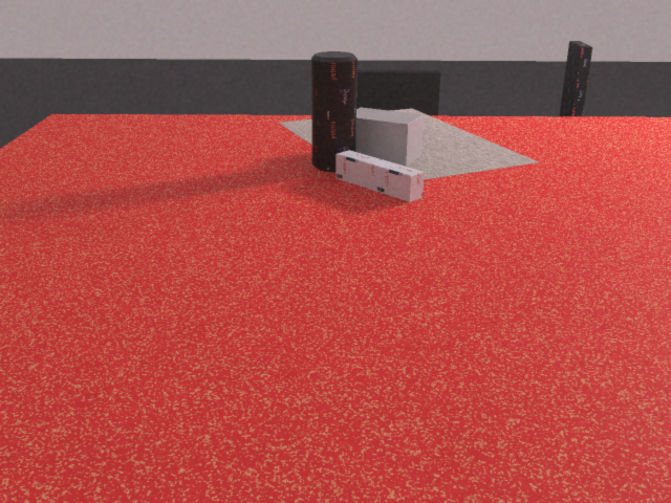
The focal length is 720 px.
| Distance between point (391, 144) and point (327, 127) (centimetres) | 9 cm |
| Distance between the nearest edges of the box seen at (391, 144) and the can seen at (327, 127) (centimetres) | 1 cm |
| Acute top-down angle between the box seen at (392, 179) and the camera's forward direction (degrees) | 45 degrees |
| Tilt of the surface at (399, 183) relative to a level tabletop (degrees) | 90 degrees |
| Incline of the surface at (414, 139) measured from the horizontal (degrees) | 90 degrees |
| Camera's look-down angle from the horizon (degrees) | 24 degrees |
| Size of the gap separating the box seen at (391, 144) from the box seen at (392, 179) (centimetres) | 6 cm |
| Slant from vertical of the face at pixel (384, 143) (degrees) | 0 degrees |
